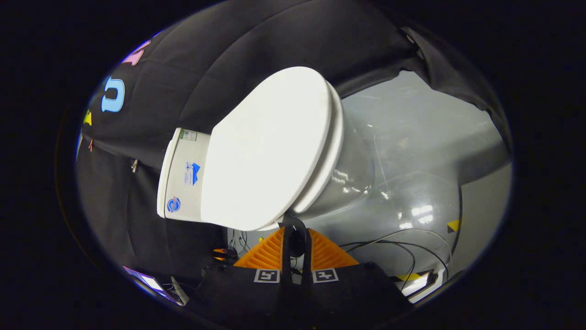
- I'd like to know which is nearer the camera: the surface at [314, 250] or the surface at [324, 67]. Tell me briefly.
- Closer: the surface at [314, 250]
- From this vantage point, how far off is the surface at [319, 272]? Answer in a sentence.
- It's 6.4 cm away.
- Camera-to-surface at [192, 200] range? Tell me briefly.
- Depth: 40.3 cm.
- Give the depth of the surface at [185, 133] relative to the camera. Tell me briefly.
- 44.0 cm, roughly.
